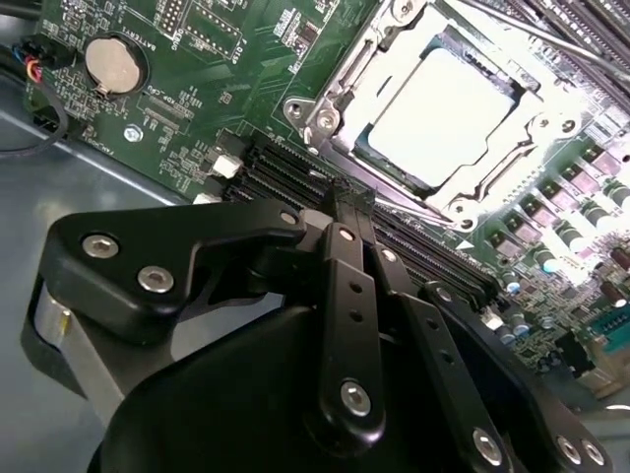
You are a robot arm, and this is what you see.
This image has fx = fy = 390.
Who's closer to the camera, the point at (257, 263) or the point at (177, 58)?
Closer: the point at (257, 263)
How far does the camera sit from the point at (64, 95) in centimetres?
Depth: 15.7 centimetres.
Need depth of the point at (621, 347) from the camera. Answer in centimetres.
Estimated at 20.4 centimetres.
